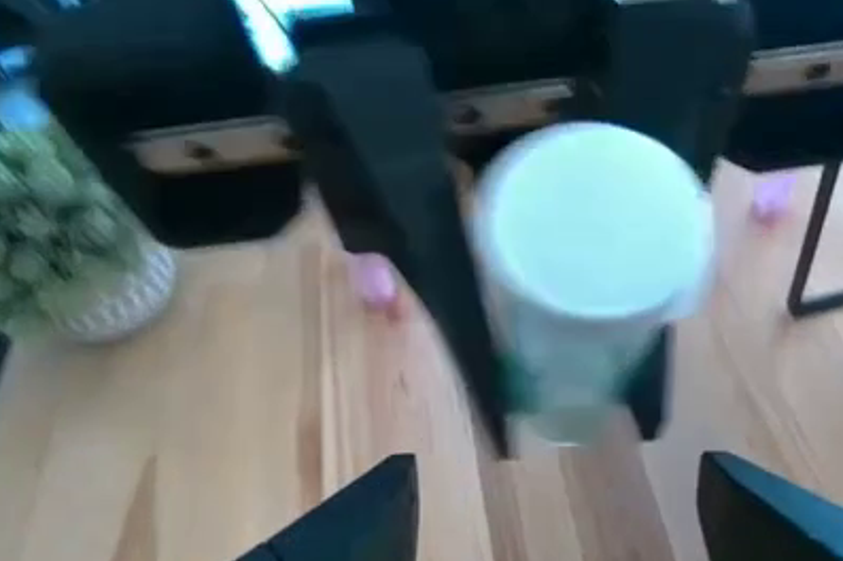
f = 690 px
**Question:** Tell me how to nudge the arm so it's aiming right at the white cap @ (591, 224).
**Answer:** 0.0 in to the right / 1.6 in up

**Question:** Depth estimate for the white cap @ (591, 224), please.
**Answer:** 3.5 in

